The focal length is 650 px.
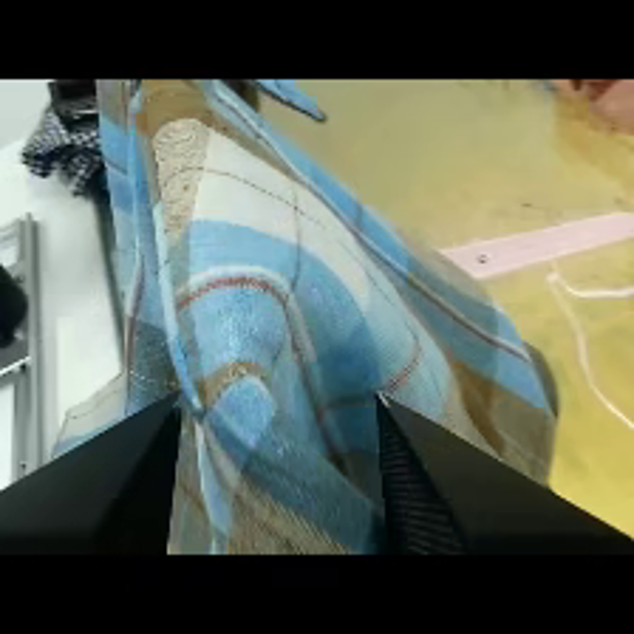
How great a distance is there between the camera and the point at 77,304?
26.50 inches

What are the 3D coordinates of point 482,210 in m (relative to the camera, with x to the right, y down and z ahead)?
(0.172, -0.116, 0.539)

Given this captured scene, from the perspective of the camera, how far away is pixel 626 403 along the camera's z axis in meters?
0.38

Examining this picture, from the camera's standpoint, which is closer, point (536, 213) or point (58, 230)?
point (536, 213)

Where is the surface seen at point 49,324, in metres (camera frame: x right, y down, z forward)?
(-0.230, -0.028, 0.664)

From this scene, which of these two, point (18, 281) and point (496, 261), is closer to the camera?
point (496, 261)

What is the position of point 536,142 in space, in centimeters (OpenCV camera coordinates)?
(23.3, -18.6, 58.1)

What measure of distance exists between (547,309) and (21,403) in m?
0.44

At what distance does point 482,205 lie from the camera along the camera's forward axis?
543mm

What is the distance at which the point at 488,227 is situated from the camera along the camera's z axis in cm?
52.1

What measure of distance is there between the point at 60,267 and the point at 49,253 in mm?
45

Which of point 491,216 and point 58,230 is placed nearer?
point 491,216

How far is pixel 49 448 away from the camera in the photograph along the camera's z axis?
53.7cm

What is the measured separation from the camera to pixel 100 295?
672mm

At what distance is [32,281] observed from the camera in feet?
2.35

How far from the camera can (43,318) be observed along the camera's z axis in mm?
674

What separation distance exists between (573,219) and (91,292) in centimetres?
45.9

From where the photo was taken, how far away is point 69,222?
0.81 metres

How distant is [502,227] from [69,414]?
38.7 cm

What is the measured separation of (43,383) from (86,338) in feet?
0.20

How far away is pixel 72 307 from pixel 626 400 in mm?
514
